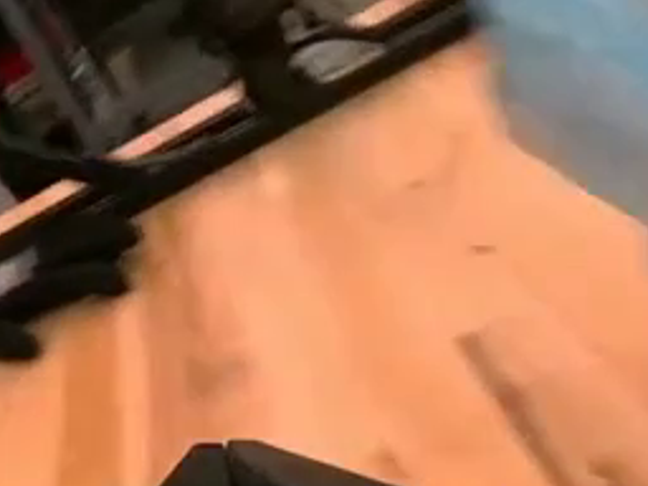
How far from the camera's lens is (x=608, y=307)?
389 millimetres

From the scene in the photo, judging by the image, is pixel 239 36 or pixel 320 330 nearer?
pixel 320 330

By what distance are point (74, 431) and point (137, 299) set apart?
13.0 centimetres

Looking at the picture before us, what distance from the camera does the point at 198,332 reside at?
50.1cm

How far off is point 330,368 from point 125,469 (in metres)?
0.121

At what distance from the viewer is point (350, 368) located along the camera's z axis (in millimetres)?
420

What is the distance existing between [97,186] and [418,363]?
1.222 ft

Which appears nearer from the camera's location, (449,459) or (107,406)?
(449,459)

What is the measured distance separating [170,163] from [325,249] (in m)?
0.216

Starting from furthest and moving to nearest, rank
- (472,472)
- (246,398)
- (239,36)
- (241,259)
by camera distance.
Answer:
(239,36) → (241,259) → (246,398) → (472,472)

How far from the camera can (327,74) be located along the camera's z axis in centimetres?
69.5

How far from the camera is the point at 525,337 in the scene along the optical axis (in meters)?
0.393

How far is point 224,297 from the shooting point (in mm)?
522

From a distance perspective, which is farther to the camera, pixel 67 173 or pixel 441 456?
pixel 67 173

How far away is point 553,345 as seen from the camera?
0.382 metres

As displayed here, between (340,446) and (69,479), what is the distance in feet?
0.526

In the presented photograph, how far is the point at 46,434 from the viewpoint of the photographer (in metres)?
0.475

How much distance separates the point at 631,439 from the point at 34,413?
0.345 meters

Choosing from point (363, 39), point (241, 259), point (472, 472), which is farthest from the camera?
point (363, 39)

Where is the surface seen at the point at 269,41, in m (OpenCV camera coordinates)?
(-0.046, -0.157, 0.668)

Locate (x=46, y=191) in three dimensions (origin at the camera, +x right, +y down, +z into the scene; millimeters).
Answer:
(-286, -56, 820)

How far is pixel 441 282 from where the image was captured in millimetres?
450

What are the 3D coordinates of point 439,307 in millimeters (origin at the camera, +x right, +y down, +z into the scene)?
(56, 33, 433)
